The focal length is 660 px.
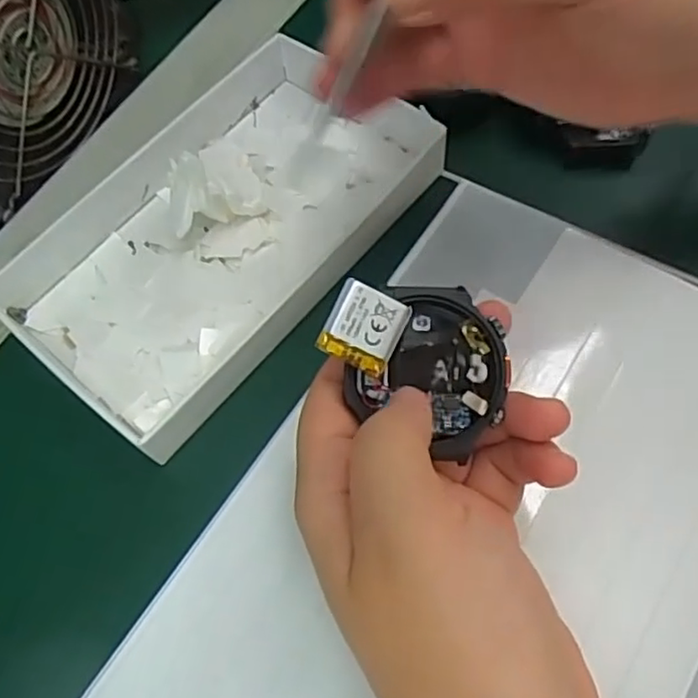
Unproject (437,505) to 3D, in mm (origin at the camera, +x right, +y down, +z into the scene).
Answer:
(20, 36, 151)

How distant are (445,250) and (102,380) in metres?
0.15

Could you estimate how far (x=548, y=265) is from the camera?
27.0 cm

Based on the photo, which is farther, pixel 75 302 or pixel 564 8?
pixel 75 302

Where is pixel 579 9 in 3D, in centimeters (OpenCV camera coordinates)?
(6.0, -8.8, 17.2)

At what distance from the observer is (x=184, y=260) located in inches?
10.89

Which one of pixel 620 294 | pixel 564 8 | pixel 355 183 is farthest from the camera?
pixel 355 183

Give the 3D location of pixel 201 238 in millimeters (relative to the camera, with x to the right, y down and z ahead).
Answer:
(-64, -48, 284)

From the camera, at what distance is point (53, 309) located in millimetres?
275

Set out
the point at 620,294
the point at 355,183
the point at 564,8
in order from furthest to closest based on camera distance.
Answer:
1. the point at 355,183
2. the point at 620,294
3. the point at 564,8

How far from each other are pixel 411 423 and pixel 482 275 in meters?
0.12

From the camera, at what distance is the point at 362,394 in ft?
0.66

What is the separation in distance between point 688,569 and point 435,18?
7.40 inches

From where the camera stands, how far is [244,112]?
314 mm

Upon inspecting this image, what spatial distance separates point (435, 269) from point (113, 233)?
0.463 ft

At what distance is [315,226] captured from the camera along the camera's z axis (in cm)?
28.4

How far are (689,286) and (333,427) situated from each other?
163 mm

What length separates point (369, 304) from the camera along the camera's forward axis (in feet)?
0.64

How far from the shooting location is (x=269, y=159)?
0.30 meters

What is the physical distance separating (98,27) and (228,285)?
14.9cm

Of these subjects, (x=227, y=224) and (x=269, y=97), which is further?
(x=269, y=97)

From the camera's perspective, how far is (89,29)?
0.31 meters

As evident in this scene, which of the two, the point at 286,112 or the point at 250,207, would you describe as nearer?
the point at 250,207
